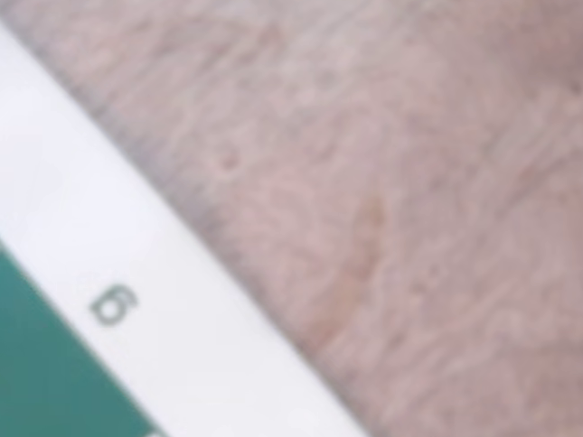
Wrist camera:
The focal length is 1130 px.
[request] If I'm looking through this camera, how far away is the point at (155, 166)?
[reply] 17.1 cm
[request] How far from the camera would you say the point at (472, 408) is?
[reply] 16.7 cm
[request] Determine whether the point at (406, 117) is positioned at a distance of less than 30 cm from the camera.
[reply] yes
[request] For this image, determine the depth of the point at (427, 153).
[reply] 17.3 cm
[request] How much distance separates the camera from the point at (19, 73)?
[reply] 17.2 cm
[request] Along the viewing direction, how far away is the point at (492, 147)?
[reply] 17.3 cm
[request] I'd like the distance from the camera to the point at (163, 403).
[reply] 16.5 cm
